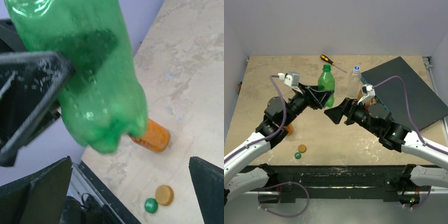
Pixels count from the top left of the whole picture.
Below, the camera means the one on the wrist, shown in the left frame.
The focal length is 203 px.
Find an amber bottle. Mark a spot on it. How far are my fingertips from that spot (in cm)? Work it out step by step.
Where the fingertips would meet: at (130, 164), depth ≈ 14.6 cm
Amber bottle: at (152, 135), depth ≈ 43.5 cm
Forward = object depth - fingertip depth = 43.5 - 14.6 = 28.9 cm
Right of the fingertips ≈ 4.1 cm
Down from the fingertips ≈ 0.9 cm
Distance = sqrt(forward^2 + right^2 + down^2) = sqrt(28.9^2 + 4.1^2 + 0.9^2) = 29.2 cm
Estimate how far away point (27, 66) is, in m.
0.105
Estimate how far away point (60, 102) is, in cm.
12.7
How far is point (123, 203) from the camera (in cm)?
49.7
